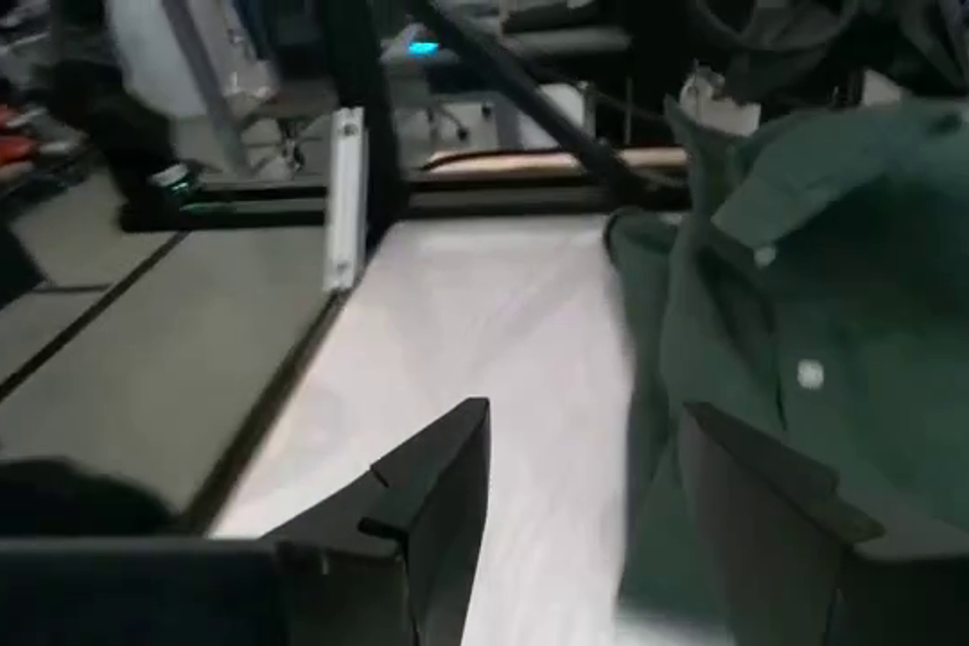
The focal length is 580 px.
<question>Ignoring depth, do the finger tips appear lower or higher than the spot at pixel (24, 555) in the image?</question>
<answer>Higher.</answer>
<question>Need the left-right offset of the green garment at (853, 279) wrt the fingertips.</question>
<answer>16.8 centimetres right.</answer>
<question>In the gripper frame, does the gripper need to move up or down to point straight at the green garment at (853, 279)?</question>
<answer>Down.</answer>
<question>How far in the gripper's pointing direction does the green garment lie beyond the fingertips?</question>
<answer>20.9 centimetres.</answer>
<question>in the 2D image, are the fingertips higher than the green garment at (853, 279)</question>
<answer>No.</answer>
